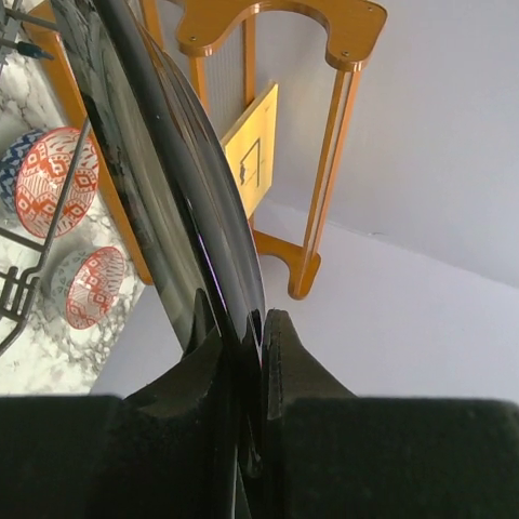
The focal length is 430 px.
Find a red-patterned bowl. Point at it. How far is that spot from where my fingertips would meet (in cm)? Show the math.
Where the fingertips would meet: at (256, 318), depth ≈ 14.9 cm
Red-patterned bowl: at (87, 280), depth ≈ 61.0 cm
Ahead = object depth − fingertip depth = 61.0 − 14.9 = 46.1 cm
Right of the fingertips ≈ -26.8 cm
Down from the fingertips ≈ 0.4 cm
Total distance = √(ahead² + right² + down²) = √(46.1² + (-26.8)² + 0.4²) = 53.3 cm
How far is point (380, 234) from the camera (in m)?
0.887
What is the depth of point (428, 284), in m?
0.885
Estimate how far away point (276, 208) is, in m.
0.935
